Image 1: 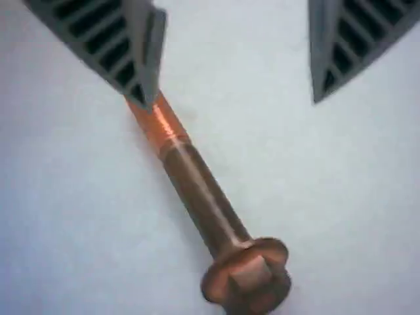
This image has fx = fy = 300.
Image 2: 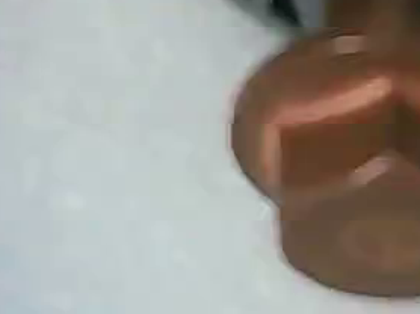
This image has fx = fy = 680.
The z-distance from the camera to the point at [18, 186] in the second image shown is 13.2 cm.
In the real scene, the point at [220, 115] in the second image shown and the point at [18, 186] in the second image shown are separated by 4.2 cm, point to point.
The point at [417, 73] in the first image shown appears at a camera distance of 15.7 cm.
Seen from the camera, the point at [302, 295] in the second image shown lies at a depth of 13.9 cm.
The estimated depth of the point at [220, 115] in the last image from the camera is 12.4 cm.
